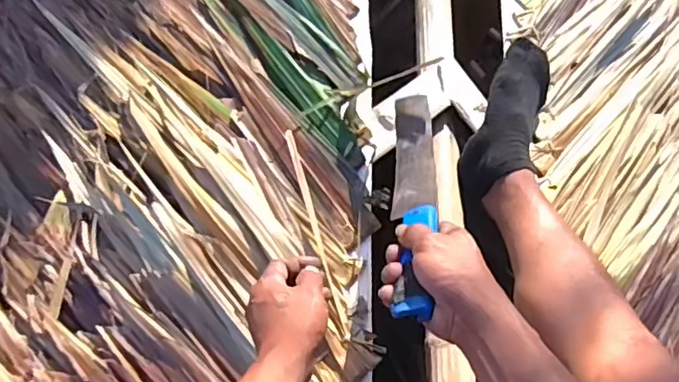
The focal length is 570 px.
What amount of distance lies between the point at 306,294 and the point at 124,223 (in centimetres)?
30.8

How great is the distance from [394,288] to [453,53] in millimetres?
551

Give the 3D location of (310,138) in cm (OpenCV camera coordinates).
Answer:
(-3.2, -6.7, 76.4)

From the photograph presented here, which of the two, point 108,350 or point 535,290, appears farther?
point 108,350

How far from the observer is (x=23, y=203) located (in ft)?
2.876

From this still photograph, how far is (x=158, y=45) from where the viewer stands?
0.952 metres

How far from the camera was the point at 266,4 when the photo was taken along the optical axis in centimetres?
91.4

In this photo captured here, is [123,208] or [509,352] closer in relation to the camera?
[509,352]

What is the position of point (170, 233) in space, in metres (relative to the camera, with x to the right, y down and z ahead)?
(-0.179, 0.049, 0.668)

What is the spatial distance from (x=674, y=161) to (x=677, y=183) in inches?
1.31

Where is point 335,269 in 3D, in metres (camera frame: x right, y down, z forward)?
(-0.001, 0.094, 0.682)

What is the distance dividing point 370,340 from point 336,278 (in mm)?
85

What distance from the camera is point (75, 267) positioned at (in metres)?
0.725

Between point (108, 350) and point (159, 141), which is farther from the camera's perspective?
point (159, 141)

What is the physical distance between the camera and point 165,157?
0.775 m

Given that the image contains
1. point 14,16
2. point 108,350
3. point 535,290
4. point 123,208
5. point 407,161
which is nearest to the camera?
point 535,290

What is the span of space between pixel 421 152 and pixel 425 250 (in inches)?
7.96

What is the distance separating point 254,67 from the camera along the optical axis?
0.867m

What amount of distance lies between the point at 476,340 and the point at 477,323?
0.040 ft

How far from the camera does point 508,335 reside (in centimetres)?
36.9

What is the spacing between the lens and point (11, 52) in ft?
3.517

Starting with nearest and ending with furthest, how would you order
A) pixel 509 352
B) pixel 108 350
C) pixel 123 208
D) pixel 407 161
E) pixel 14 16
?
pixel 509 352 → pixel 407 161 → pixel 108 350 → pixel 123 208 → pixel 14 16

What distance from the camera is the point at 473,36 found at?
3.027 feet
